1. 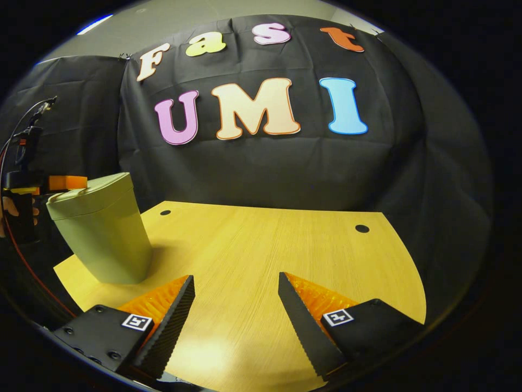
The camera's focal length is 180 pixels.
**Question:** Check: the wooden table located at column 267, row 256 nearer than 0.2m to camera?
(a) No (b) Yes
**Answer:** a

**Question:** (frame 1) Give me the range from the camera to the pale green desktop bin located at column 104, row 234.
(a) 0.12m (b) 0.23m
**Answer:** b

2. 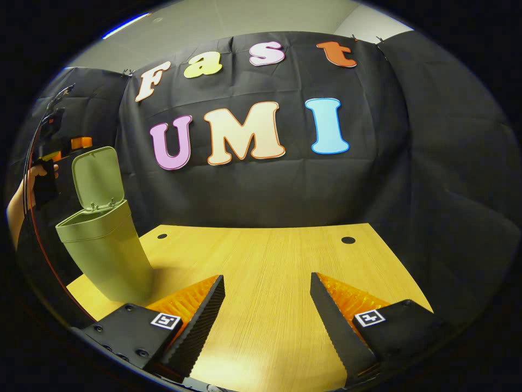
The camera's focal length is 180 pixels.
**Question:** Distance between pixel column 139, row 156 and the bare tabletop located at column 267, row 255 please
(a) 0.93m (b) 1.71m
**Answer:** a

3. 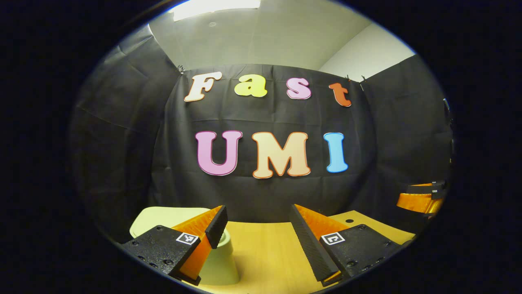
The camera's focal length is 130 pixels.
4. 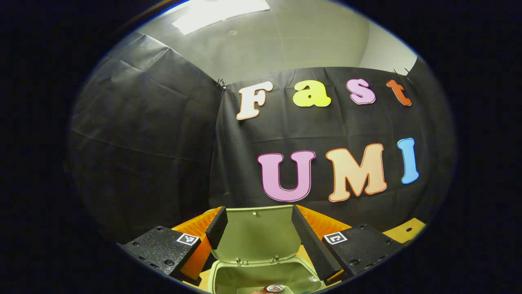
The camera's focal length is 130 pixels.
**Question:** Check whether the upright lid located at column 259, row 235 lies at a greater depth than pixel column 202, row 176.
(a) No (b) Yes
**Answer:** a

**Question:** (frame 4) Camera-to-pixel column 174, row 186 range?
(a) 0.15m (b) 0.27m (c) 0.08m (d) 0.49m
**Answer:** d

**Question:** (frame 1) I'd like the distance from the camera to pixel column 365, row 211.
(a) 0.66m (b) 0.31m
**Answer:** a

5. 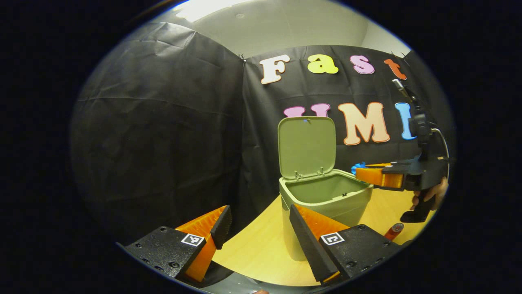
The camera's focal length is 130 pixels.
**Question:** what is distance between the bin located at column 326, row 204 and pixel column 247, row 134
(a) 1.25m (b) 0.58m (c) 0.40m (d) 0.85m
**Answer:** d

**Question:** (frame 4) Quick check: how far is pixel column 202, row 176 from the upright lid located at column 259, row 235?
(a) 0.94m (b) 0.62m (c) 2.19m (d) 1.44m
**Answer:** b

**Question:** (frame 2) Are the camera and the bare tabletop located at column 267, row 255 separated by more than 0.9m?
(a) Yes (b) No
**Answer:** b

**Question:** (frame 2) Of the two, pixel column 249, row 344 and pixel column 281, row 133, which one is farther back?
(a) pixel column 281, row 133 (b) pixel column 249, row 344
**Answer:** a

